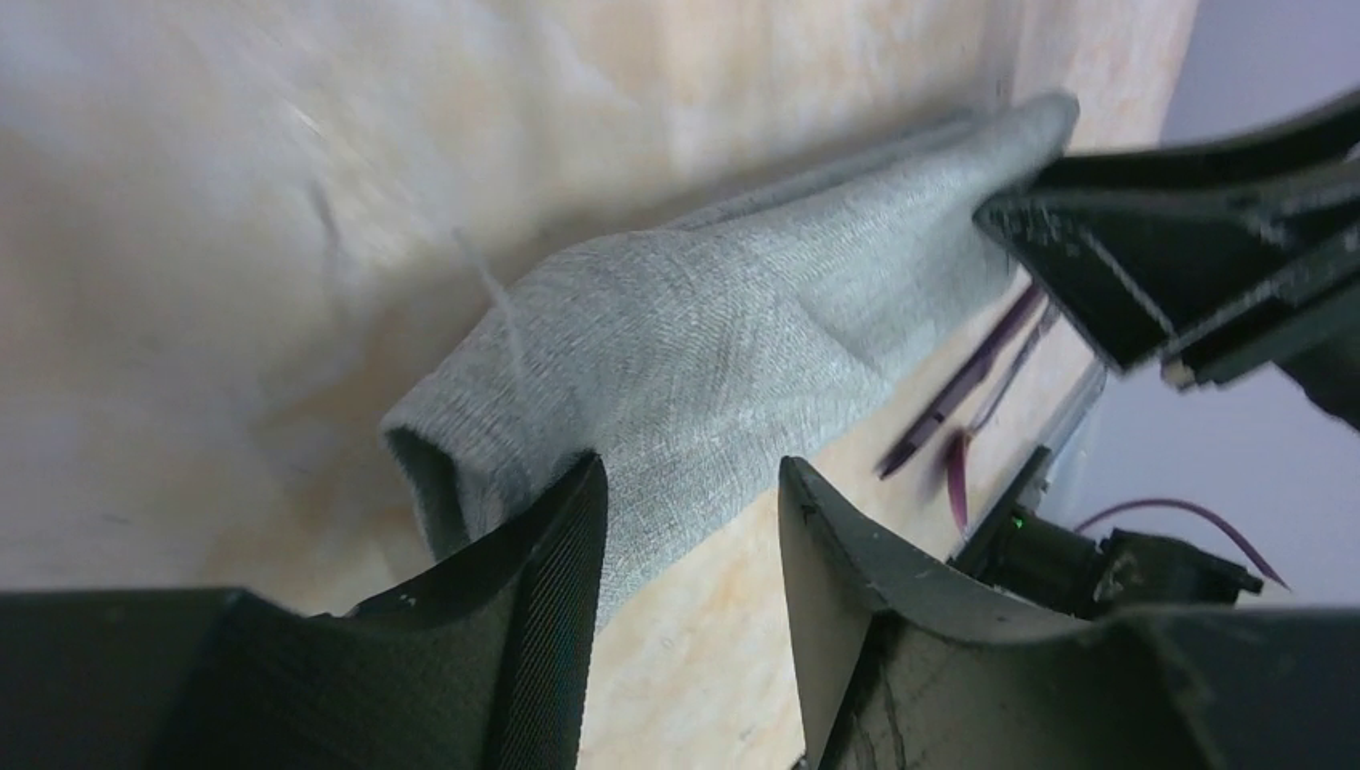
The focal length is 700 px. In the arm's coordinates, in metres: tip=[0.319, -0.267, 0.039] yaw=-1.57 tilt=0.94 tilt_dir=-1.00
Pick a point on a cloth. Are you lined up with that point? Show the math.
Cloth: at (696, 344)
Where the gripper would land if lowered vertically: (656, 458)
Gap right in the image: about 0.008 m
Gap up in the image: about 0.027 m
Image right, in the arm's axes = (cos(yaw), sin(yaw)) = (cos(-1.57), sin(-1.57)) = (0.001, -1.000)
Image up, in the arm's axes = (-sin(yaw), cos(yaw)) = (1.000, 0.001)
Move = gap right * image right + gap up * image up = 0.008 * (0.001, -1.000) + 0.027 * (1.000, 0.001) = (0.027, -0.008) m
Goal = tip + move = (0.319, -0.267) + (0.027, -0.008) = (0.346, -0.275) m
Length of the move = sqrt(0.027^2 + (-0.008)^2) = 0.028 m
Lined up (within 0.02 m)? 0.028 >= 0.02, so no
